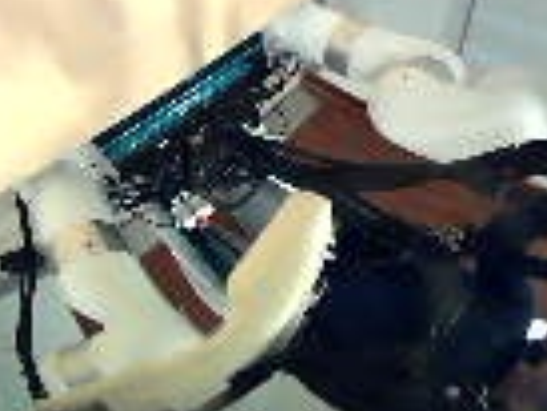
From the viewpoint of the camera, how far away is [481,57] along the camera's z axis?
1.08m

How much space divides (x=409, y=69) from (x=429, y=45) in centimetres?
5.0

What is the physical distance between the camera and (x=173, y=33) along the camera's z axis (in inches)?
12.03

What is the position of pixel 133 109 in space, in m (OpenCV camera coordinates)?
(-0.170, -0.099, 0.356)

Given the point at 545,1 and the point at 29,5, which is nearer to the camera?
the point at 29,5

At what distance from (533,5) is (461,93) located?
3.108ft

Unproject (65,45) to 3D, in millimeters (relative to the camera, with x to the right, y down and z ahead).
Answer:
(-206, -121, 240)

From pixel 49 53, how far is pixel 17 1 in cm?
6.2

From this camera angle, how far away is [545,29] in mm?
788

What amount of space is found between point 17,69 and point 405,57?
44.8cm

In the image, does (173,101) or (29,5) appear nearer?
(29,5)

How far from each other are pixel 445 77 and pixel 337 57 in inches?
6.18

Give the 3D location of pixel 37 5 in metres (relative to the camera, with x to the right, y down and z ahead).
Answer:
(-0.216, -0.134, 0.192)

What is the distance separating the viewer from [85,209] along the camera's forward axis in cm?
35.4

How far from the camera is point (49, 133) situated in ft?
1.01

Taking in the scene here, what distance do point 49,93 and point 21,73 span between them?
3.8 centimetres

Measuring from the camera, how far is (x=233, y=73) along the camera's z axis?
478 mm

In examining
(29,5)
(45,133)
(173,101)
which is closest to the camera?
(29,5)

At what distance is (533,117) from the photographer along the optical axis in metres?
0.27

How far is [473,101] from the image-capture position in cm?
29.7

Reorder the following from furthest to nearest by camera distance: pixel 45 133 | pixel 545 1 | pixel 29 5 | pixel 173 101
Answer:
pixel 545 1, pixel 173 101, pixel 45 133, pixel 29 5

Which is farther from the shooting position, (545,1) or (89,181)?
(545,1)

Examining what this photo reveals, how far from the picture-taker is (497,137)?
0.29m
